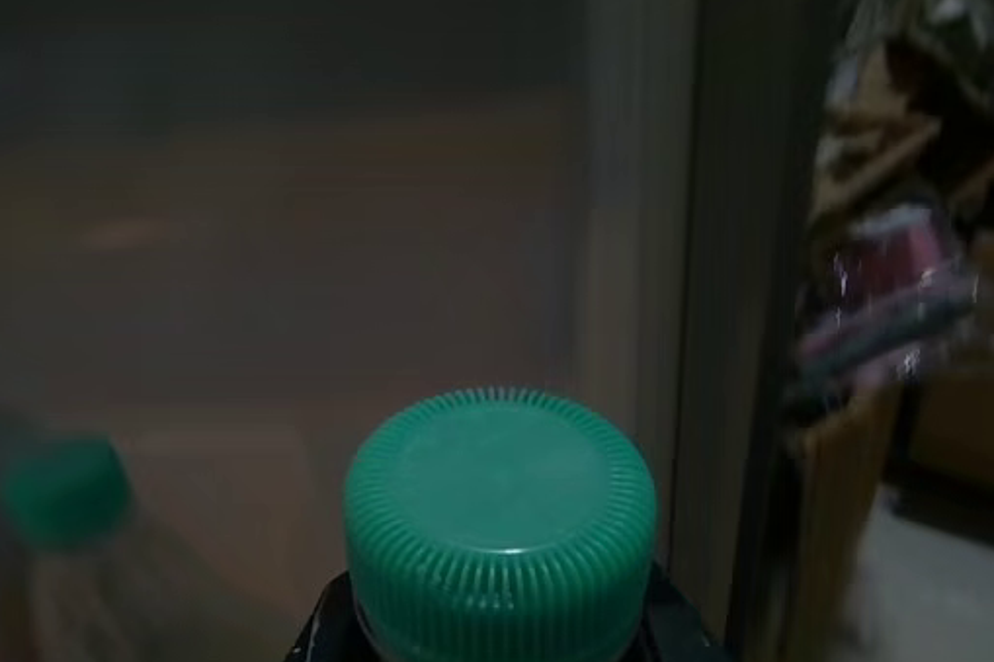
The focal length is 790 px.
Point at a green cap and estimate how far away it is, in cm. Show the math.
Position in the image: (500, 504)
Edge pixels: (348, 540), (651, 540)
Size in the image = 651 - 348 = 303 px
Physical size ≈ 2.8 cm
Depth = focal length × physical size / size in the image = 790 × 2.8 / 303 = 7.3 cm
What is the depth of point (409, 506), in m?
0.071
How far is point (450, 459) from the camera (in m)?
0.076
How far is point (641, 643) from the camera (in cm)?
8.0
